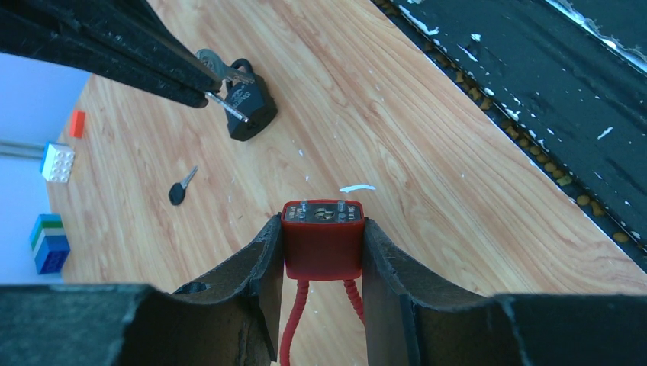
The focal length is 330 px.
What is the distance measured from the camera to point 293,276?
14.1 cm

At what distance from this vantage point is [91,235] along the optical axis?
0.566 m

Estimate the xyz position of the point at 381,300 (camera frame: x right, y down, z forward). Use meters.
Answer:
(0.015, 0.032, 0.091)

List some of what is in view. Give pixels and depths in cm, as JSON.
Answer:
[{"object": "small red lock", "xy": [322, 250], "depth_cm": 13.3}, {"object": "black padlock", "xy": [254, 116], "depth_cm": 32.7}, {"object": "table", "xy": [427, 160], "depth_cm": 24.9}]

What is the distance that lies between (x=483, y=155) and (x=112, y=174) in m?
0.561

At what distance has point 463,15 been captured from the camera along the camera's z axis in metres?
0.243

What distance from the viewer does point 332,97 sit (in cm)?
30.3

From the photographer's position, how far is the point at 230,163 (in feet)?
1.231

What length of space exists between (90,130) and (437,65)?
636 millimetres

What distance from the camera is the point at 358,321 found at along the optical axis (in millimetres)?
270

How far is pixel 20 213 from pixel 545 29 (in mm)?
896

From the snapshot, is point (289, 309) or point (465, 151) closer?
point (465, 151)

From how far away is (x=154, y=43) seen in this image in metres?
0.104

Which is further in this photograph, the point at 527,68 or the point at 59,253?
the point at 59,253

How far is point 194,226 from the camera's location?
0.404m

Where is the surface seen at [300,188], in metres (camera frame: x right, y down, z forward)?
(-0.027, 0.002, 0.314)

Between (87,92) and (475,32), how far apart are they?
69.7 cm

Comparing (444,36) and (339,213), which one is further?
(444,36)
